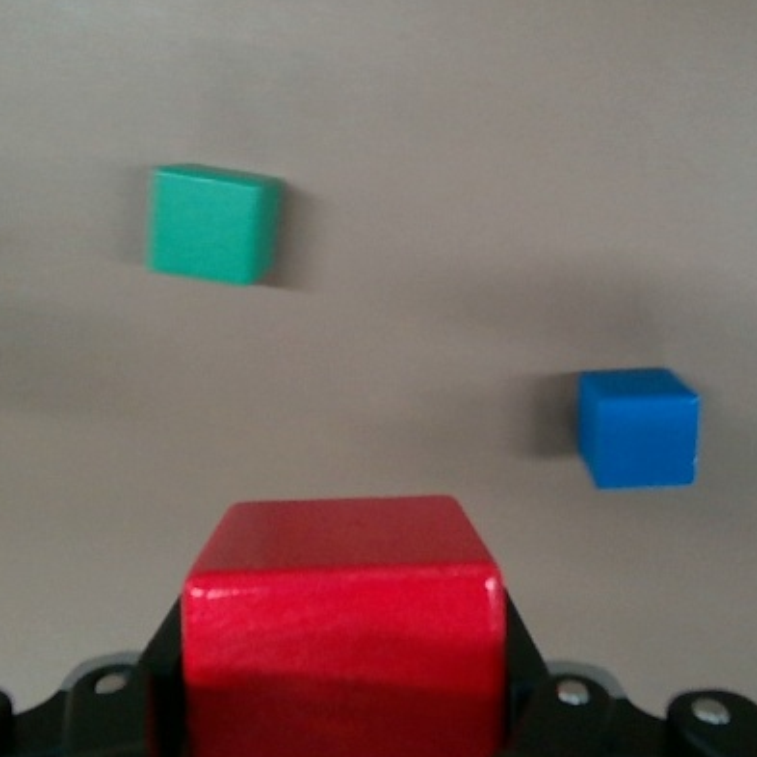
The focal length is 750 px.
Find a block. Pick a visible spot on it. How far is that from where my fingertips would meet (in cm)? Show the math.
Where the fingertips would meet: pixel (356, 621), depth ≈ 16.4 cm
Block: pixel (343, 621), depth ≈ 11.9 cm
Ahead = object depth - fingertip depth = 11.9 - 16.4 = -4.5 cm
Right of the fingertips ≈ 0.1 cm
Down from the fingertips ≈ -1.6 cm
Total distance = √(ahead² + right² + down²) = √((-4.5)² + 0.1² + (-1.6)²) = 4.8 cm
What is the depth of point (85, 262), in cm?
39.6
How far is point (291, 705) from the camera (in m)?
0.118
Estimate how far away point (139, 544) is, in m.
0.439
